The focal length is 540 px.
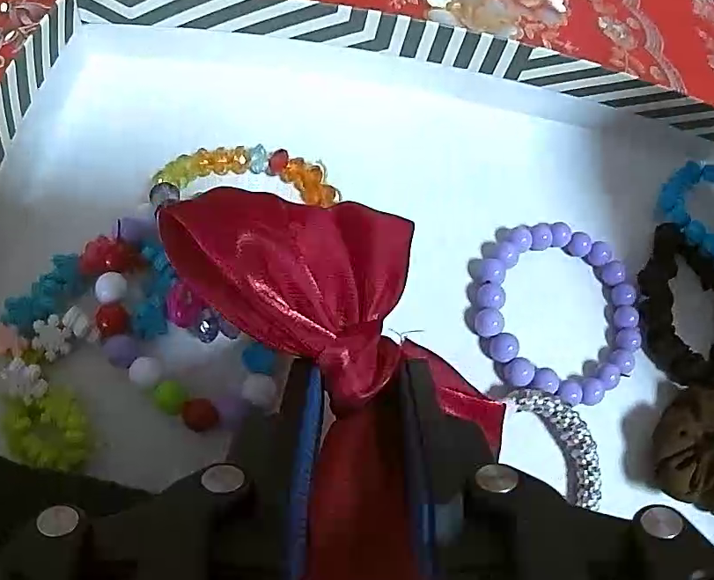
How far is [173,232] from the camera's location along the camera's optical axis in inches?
4.50

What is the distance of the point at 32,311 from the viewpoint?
137mm

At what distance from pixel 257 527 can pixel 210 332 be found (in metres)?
0.082

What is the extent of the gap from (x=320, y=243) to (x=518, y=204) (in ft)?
0.336

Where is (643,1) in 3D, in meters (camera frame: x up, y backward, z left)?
(0.206, -0.314, -0.211)

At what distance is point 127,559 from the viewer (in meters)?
0.064

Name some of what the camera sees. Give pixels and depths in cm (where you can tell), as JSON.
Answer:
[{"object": "blue bracelet", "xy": [709, 218]}, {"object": "purple bracelet", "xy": [550, 315]}, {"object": "red bow", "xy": [300, 271], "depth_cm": 12.0}, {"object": "tray", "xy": [27, 86], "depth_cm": 15.1}, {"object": "bead bracelets", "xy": [115, 315]}]

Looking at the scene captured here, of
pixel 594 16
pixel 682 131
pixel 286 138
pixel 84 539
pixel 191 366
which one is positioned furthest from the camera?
pixel 594 16

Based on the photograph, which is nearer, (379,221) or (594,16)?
(379,221)

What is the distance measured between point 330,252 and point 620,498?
126 mm

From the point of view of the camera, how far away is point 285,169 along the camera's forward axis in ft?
0.597

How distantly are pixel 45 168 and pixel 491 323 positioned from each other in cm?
16.2

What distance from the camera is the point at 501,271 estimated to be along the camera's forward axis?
0.180m

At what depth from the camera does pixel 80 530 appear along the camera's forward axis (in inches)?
2.57

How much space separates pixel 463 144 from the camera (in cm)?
20.5

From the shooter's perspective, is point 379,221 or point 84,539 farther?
point 379,221

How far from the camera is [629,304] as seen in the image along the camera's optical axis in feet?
0.604

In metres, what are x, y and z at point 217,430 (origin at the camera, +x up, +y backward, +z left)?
(-0.039, -0.142, 0.038)
